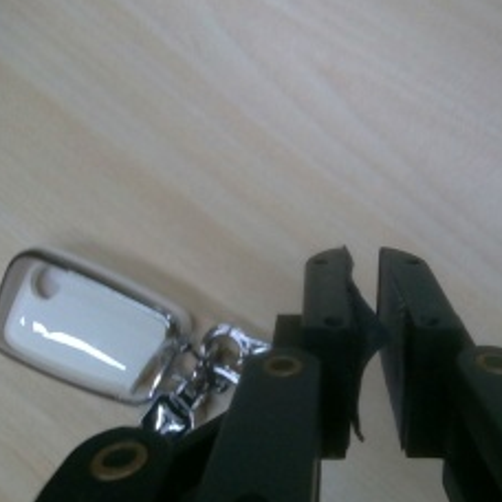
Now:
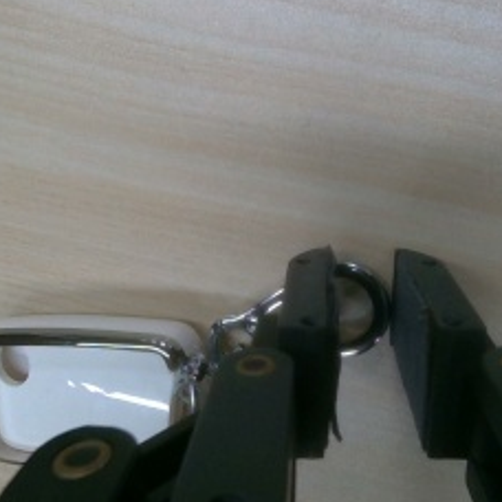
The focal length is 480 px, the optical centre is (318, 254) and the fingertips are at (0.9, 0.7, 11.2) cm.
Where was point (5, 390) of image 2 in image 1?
[28, 298]
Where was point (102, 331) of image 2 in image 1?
[130, 288]
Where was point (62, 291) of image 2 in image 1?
[106, 247]
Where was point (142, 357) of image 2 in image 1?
[143, 318]
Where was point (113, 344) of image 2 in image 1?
[133, 300]
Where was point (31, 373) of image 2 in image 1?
[58, 294]
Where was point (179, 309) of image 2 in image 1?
[184, 298]
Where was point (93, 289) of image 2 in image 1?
[129, 255]
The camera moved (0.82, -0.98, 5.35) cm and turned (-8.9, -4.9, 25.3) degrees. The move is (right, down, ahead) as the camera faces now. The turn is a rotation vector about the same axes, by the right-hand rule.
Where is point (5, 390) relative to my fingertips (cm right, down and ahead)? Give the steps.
In image 1: (28, 298)
Lens distortion: small
With the camera's turn undone = (28, 298) rotated by (8.9, 4.9, -25.3) degrees = (113, 329)
Shift in x = 113 - 5 = 108 px
Pixels from centre = 113 - 318 = -205 px
Depth = (focal length * move right - pixels from centre * move ahead) / shift = (480 * 0.82 - (-205) * 5.35) / 108 = (393.6 - (-1096.75)) / 108 = 1490.35 / 108 = 13.8 cm
Right of the camera = (x - centre x) * depth / focal length = (5 - 318) * 13.8 / 480 = -9.0 cm
Down from the camera = (y - centre y) * depth / focal length = (390 - 254) * 13.8 / 480 = 3.9 cm
Offset = (right, down, depth) - fingertips = (-9.0, 3.9, 13.8) - (0.9, 0.7, 11.2) = (-9.9, 3.2, 2.6) cm
Is that point where the fingertips would close? no
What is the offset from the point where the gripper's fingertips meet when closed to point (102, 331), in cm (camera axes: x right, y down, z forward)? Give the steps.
In image 1: (130, 288)
Lens distortion: small
With the camera's turn undone = (130, 288) rotated by (8.9, 4.9, -25.3) degrees = (192, 281)
Shift in x = 192 - 102 = 90 px
Pixels from centre = 192 - 318 = -126 px
Depth = (focal length * move right - pixels from centre * move ahead) / shift = (480 * 0.82 - (-126) * 5.35) / 90 = (393.6 - (-674.1)) / 90 = 1067.7 / 90 = 11.9 cm
Right of the camera = (x - centre x) * depth / focal length = (102 - 318) * 11.9 / 480 = -5.4 cm
Down from the camera = (y - centre y) * depth / focal length = (331 - 254) * 11.9 / 480 = 1.9 cm
Offset = (right, down, depth) - fingertips = (-5.4, 1.9, 11.9) - (0.9, 0.7, 11.2) = (-6.3, 1.2, 0.7) cm
Is that point where the fingertips would close? no
